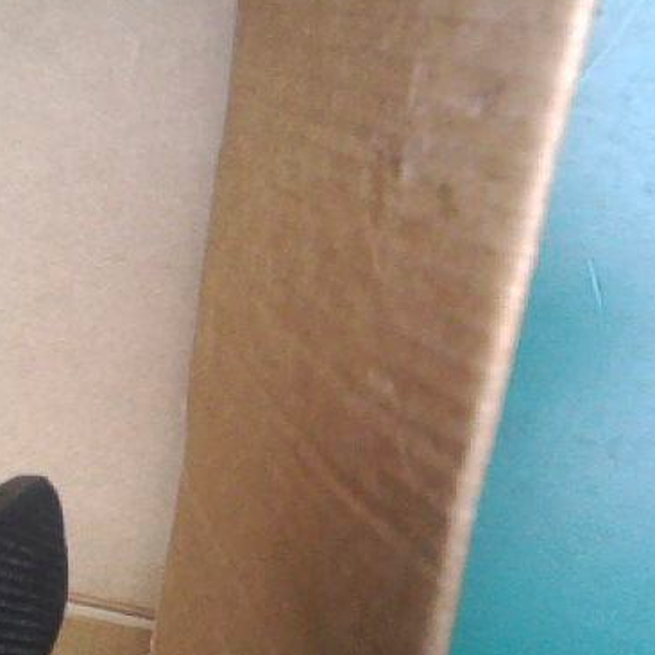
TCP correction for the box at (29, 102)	3.2 in to the left; 1.8 in up
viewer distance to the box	7.7 in
